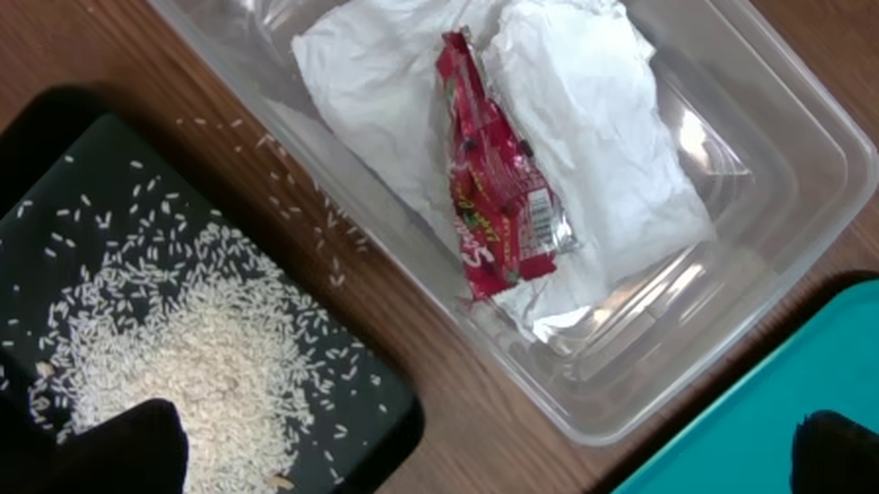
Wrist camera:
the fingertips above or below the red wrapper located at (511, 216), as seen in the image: below
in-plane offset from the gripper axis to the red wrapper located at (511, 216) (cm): 0.9 right, 7.2 down
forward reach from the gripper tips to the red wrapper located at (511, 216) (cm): 21.9
